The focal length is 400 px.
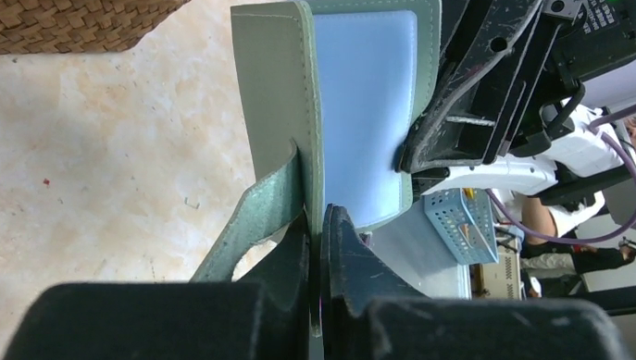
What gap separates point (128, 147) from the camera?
306 millimetres

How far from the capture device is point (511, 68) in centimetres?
20.6

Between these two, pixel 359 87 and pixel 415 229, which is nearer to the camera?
pixel 359 87

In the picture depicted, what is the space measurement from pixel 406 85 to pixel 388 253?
19.77 inches

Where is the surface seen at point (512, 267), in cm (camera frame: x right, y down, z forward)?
(139.6, 63.0, 286.1)

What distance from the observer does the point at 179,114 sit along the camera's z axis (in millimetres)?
360

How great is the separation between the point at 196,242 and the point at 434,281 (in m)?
0.55

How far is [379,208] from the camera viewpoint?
175 millimetres

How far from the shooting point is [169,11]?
29.4 centimetres

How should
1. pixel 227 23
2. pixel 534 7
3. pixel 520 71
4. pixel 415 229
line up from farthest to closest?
pixel 415 229
pixel 227 23
pixel 520 71
pixel 534 7

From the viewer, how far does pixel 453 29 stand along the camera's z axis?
0.20 m

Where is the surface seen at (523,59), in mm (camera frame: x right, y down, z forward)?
(117, -68, 221)

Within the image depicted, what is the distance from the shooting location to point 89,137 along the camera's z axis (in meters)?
0.28

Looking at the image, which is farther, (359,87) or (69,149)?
(69,149)

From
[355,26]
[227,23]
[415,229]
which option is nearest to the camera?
[355,26]

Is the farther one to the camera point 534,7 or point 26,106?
point 26,106

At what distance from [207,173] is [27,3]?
191 millimetres

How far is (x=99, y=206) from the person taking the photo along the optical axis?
0.27 m

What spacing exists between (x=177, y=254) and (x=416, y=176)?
243 millimetres

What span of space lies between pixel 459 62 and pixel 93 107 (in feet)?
0.83

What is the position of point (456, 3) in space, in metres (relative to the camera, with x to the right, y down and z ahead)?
(0.071, -0.090, 0.199)

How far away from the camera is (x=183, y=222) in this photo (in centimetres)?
33.0

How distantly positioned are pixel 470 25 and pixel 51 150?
264 millimetres
